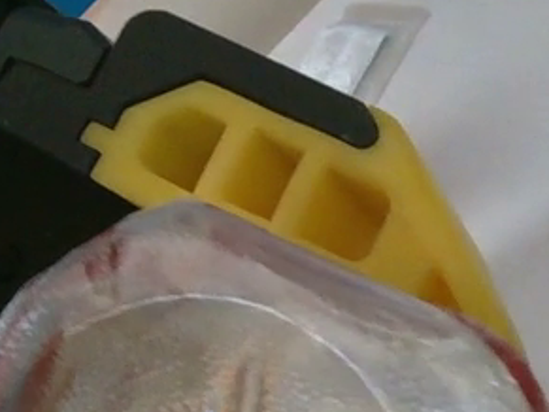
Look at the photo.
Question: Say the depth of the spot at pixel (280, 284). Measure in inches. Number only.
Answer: 2.6

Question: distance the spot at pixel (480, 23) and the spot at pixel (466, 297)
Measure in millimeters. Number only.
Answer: 513

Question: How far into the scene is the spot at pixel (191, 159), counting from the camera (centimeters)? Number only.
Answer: 10.3

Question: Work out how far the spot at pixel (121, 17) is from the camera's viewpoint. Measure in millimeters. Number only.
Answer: 660

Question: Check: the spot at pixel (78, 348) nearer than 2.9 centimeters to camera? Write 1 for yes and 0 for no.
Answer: 0

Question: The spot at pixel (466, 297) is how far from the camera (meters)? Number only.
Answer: 0.090

